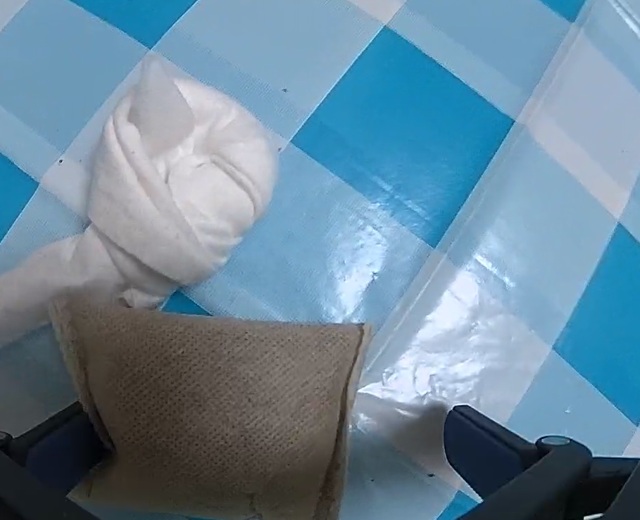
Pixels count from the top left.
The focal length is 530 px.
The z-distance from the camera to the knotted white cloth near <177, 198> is 12 cm.
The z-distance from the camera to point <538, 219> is 16 cm.
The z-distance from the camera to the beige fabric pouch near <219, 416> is 12 cm.
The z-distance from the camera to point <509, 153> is 16 cm.
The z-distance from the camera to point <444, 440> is 14 cm.
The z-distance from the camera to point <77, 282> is 12 cm.
